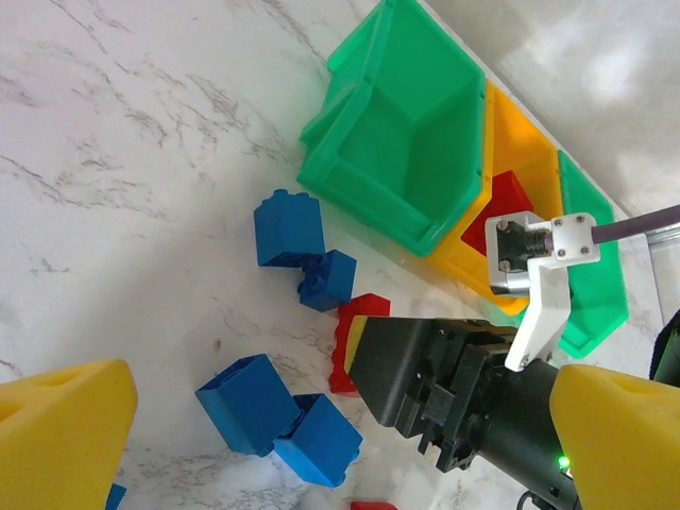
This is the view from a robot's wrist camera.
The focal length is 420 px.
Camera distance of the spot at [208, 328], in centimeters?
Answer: 23.6 cm
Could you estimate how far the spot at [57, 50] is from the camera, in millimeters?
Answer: 229 mm
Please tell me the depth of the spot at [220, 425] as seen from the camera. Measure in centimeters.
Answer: 21.6 cm
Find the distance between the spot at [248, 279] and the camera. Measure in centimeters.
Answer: 26.0 cm
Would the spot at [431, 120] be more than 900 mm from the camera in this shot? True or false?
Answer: false
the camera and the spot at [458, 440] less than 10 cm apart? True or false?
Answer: false
